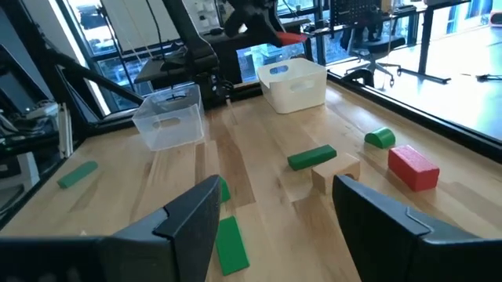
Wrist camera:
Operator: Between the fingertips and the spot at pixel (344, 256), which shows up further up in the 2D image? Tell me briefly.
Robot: The fingertips are further up in the 2D image.
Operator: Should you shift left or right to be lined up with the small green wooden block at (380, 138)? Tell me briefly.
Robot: Right for the small green wooden block at (380, 138).
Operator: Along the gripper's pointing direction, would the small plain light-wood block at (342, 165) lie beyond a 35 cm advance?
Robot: No
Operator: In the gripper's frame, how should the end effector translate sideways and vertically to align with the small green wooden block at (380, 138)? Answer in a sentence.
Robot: Aligning the claw with the small green wooden block at (380, 138) in the gripper frame takes 19.0 cm to the right and 8.4 cm down.
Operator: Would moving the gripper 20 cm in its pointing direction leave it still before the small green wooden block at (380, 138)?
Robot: Yes
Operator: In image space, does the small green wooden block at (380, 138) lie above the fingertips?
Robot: Yes.
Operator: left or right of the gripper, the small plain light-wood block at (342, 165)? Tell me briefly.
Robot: Should be right.
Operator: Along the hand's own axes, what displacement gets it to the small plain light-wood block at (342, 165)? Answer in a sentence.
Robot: The gripper should go 10.6 cm to the right, 9.6 cm down and 21.6 cm forward.
